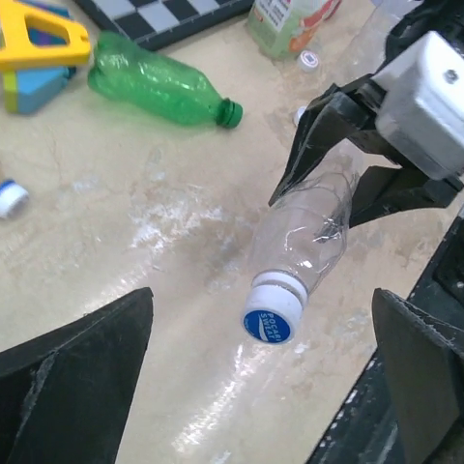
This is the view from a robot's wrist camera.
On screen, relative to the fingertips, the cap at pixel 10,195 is higher.
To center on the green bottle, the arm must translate left.
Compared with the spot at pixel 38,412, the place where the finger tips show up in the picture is higher.
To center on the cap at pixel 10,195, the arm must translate left.
